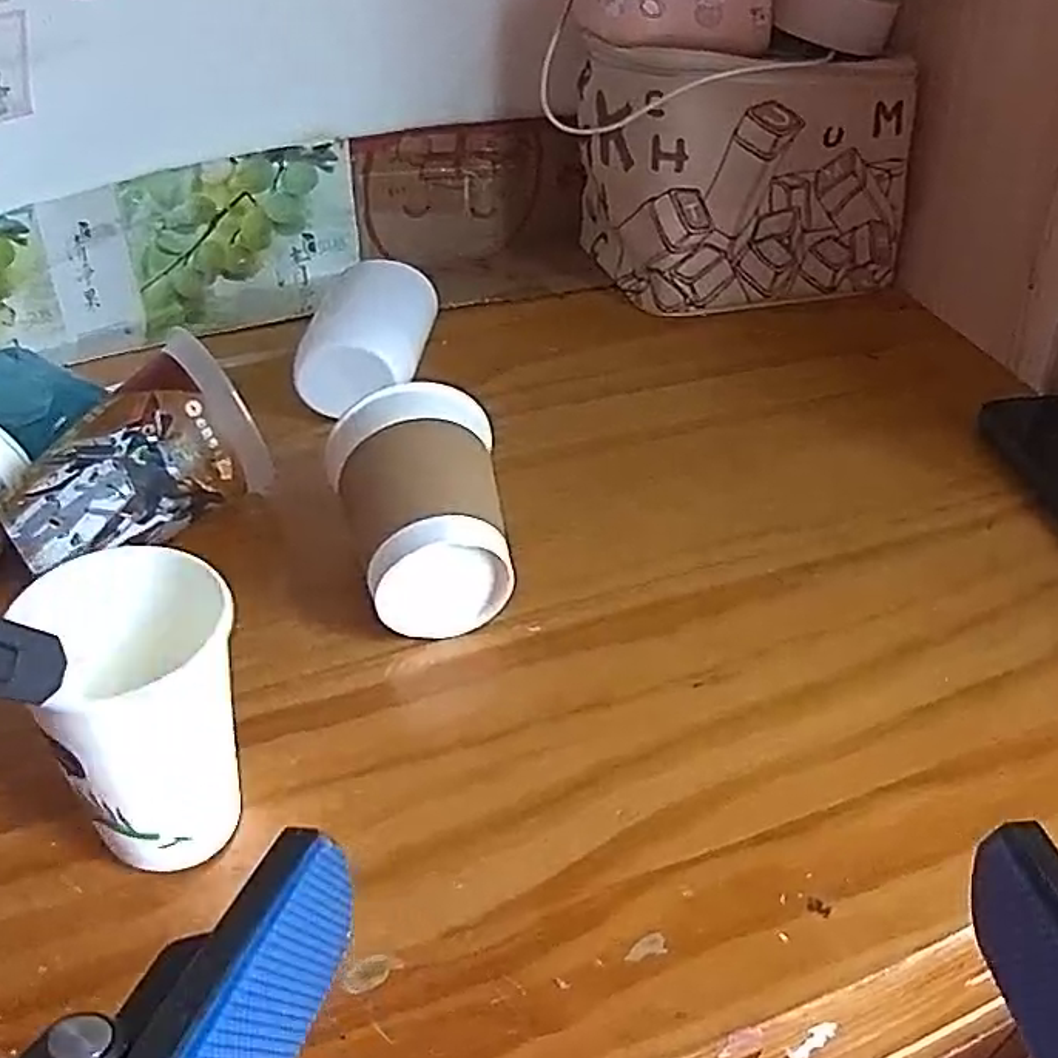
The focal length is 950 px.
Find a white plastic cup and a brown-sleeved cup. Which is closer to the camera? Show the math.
White plastic cup: at (141, 728), depth ≈ 22.7 cm
Brown-sleeved cup: at (415, 449), depth ≈ 35.3 cm
Depths: 22.7 < 35.3
Closer to the camera: white plastic cup
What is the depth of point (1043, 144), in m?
0.480
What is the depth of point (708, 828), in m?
0.308
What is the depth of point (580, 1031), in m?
0.252
